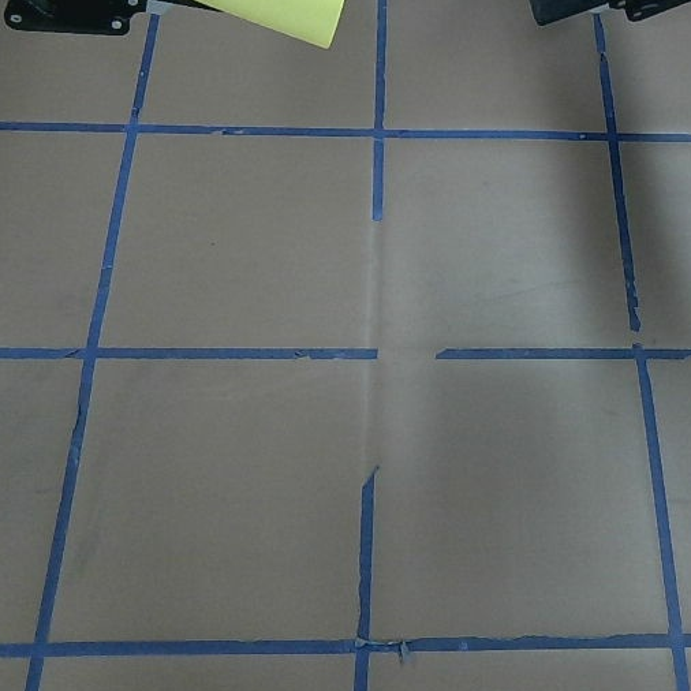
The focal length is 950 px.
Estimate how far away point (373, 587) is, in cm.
75.6
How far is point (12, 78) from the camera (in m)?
0.984
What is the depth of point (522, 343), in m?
0.860
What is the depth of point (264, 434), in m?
0.809
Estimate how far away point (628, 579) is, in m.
0.767
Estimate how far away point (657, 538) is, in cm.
78.4
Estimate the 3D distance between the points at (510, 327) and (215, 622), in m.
0.345
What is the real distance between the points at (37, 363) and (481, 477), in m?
0.399
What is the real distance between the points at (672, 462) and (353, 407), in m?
0.279
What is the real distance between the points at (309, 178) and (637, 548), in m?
0.455
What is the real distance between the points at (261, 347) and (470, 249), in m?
0.215
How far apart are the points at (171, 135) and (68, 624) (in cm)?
45.4
